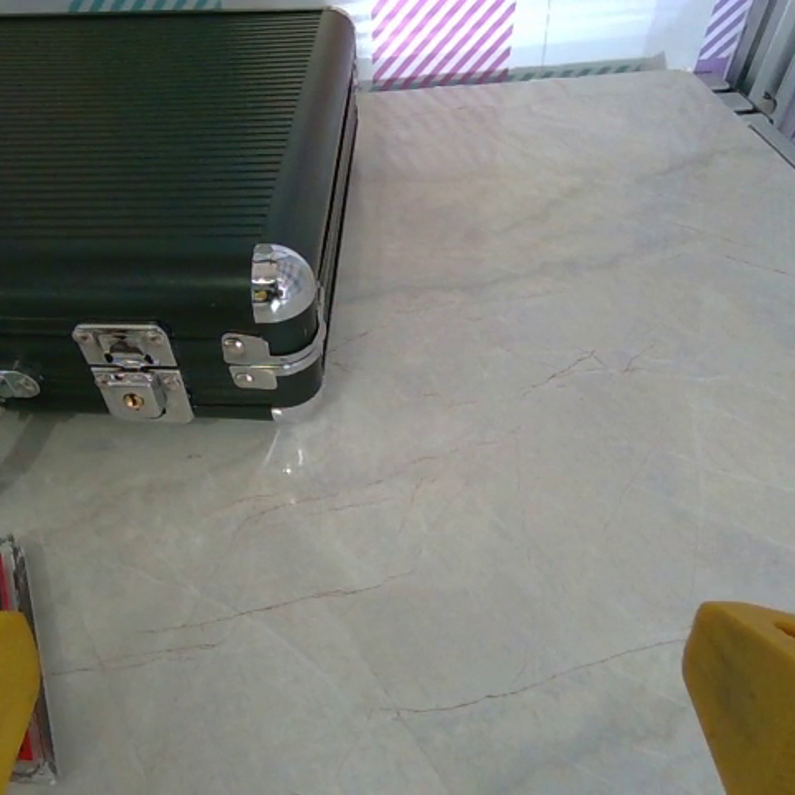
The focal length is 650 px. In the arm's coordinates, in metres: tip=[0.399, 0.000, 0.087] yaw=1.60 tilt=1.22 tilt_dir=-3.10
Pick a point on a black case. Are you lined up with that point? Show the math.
Black case: pixel (85, 202)
Going straight down, the gripper lands at: (367, 783)
Gap right in the picture: about -0.081 m
Gap up in the picture: about 0.137 m
Picture right, in the arm's axes = (cos(yaw), sin(yaw)) = (cos(1.60), sin(1.60)) = (-0.029, 1.000)
Picture up, in the arm's axes = (-sin(yaw), cos(yaw)) = (-1.000, -0.029)
Move = gap right * picture right + gap up * picture up = -0.081 * (-0.029, 1.000) + 0.137 * (-1.000, -0.029) = (-0.135, -0.085) m
New position = tip + move = (0.399, 0.000) + (-0.135, -0.085) = (0.264, -0.085) m
Distance to move = sqrt((-0.135)^2 + (-0.085)^2) = 0.160 m
Lined up (within 0.02 m)? 0.160 >= 0.02, so no
